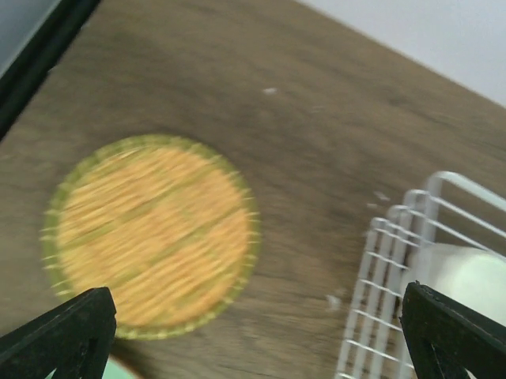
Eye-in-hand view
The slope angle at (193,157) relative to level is 16 deg.
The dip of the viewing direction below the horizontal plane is 67 deg.
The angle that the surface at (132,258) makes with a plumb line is 85 deg.
